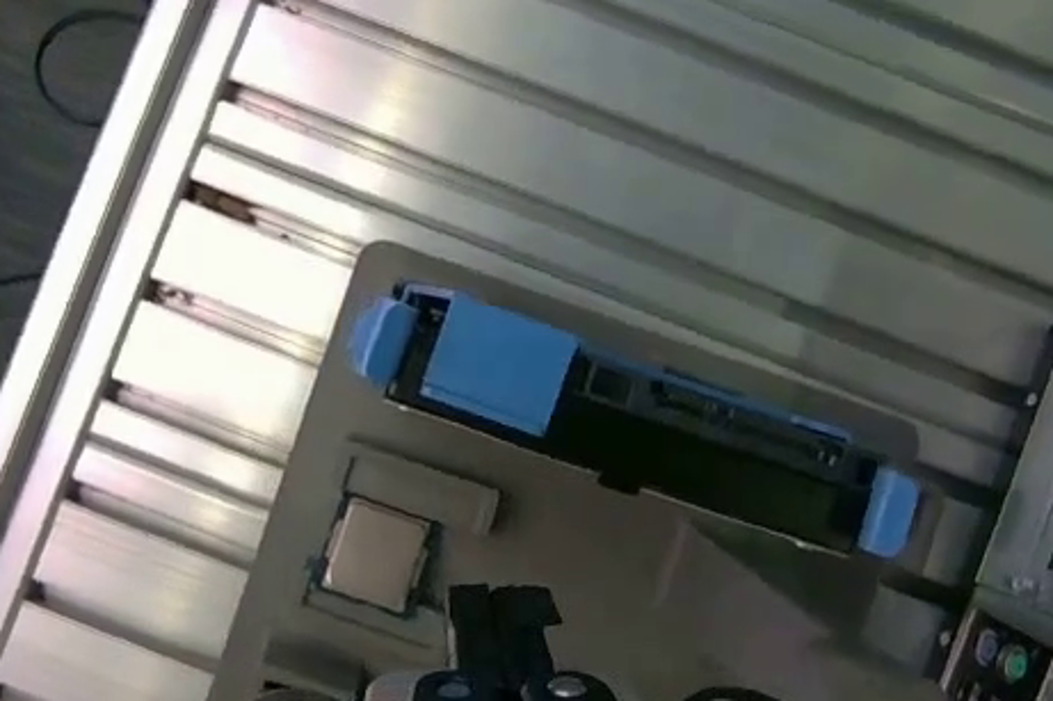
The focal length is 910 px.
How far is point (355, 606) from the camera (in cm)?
31.7
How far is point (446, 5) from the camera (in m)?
0.34
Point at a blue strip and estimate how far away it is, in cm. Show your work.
Position in the image: (885, 533)
Edge pixels: (878, 556), (901, 472)
Apparent span = √((901 - 878)² + (556 - 472)²) = 87 px
Actual span ≈ 1.7 cm
Distance from the camera = focal length · actual span / apparent span = 910 · 1.7 / 87 = 17.8 cm
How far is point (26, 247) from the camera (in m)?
1.18
